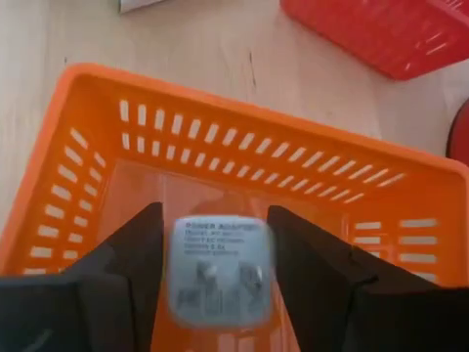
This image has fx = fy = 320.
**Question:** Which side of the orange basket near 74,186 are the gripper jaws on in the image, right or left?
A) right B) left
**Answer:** A

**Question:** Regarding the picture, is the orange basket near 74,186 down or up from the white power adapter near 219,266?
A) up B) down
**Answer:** A

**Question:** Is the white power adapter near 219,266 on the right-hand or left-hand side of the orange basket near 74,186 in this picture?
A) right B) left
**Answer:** A

